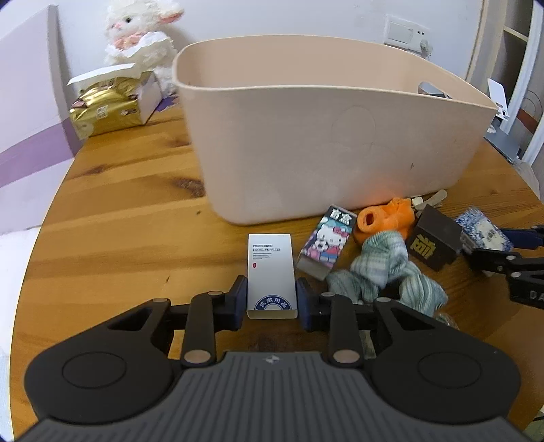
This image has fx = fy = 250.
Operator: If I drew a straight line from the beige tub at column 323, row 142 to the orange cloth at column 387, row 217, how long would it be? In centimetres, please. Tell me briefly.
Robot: Just about 8.2 centimetres.
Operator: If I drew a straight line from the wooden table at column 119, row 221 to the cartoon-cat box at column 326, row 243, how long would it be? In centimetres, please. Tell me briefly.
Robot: Just about 18.9 centimetres.
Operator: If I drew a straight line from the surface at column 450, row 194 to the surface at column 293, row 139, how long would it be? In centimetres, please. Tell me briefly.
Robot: Just about 22.4 centimetres.
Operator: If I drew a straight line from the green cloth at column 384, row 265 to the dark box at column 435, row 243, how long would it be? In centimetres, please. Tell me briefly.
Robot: Just about 6.8 centimetres.
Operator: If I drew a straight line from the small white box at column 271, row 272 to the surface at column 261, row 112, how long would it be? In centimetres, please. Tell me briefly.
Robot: Just about 9.3 centimetres.
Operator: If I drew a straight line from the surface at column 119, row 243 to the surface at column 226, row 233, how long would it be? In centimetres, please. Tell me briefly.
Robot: Just about 9.8 centimetres.
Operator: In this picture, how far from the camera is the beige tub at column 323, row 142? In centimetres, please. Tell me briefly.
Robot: About 14.2 centimetres from the camera.
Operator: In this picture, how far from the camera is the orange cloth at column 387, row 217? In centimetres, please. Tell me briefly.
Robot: 18.1 centimetres from the camera.
